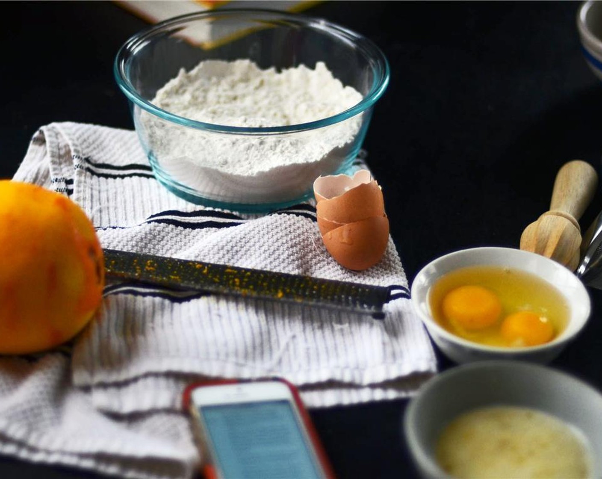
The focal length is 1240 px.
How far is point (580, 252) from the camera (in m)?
0.86
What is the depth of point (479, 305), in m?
0.78
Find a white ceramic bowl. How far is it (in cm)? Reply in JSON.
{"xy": [511, 261], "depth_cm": 80.8}
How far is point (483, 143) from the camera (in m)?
1.01
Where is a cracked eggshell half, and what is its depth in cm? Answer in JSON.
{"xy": [352, 219], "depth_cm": 83.3}
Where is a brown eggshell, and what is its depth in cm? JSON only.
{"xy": [353, 204], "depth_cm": 82.8}
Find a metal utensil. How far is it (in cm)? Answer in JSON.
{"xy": [250, 283], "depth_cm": 80.5}
